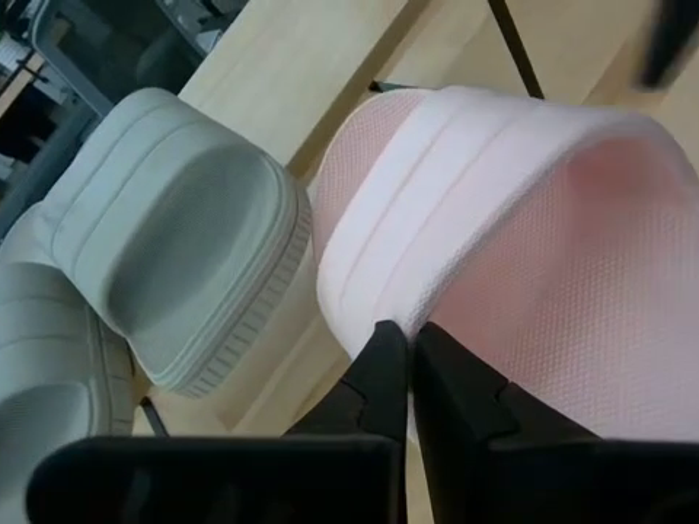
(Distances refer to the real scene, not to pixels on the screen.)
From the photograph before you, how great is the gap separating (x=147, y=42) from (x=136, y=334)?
128.5 centimetres

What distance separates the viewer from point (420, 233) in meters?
0.114

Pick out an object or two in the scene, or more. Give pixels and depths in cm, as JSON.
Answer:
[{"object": "raised pink slide", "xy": [539, 262], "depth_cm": 14.4}]

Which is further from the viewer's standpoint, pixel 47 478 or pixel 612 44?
pixel 612 44

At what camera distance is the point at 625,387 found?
135 millimetres

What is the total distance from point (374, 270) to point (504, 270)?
0.045 m

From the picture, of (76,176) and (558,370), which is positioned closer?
(558,370)

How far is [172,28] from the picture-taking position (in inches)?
52.54

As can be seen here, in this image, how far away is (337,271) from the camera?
0.138m

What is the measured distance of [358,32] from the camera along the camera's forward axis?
256 millimetres

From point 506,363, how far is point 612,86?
0.278 m

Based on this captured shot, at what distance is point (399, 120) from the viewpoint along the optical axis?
14.1 centimetres

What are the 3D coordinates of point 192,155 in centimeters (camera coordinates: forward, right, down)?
(18.5, -6.1, -4.2)

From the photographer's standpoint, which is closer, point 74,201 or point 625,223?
point 625,223

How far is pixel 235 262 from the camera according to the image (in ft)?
0.595

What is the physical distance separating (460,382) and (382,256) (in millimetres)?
54

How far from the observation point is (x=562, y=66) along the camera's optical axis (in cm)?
36.5

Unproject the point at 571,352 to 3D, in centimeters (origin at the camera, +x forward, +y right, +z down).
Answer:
(14.1, 6.7, 2.8)
